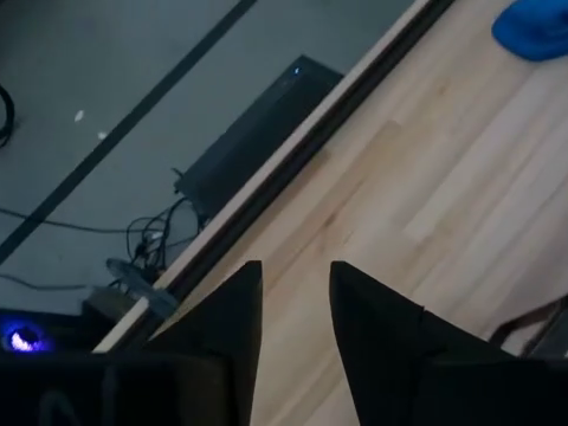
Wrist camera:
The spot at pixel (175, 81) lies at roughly 155.8 centimetres from the camera.
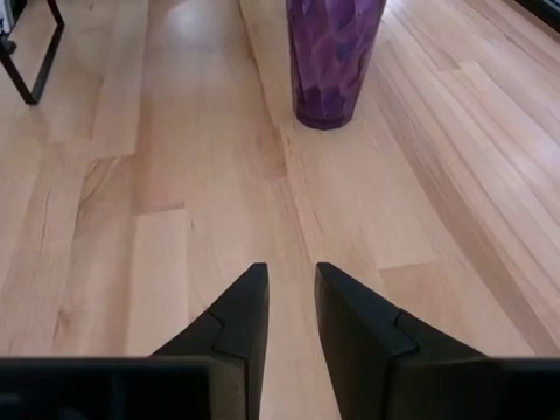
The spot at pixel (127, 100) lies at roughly 42.2 centimetres from the camera.
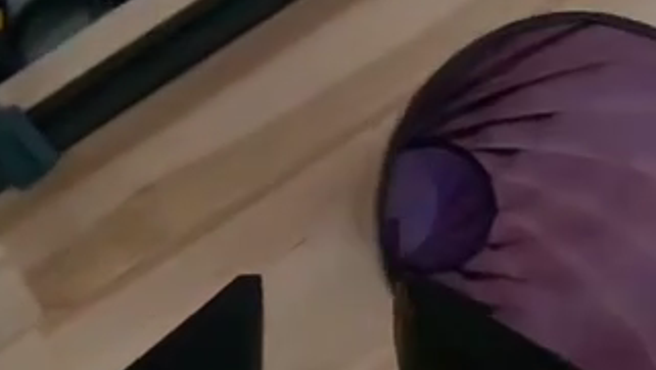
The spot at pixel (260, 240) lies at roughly 28.8 centimetres from the camera.
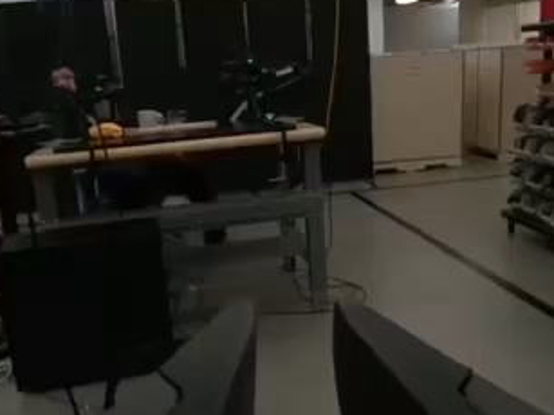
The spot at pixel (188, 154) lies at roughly 227.6 centimetres from the camera.
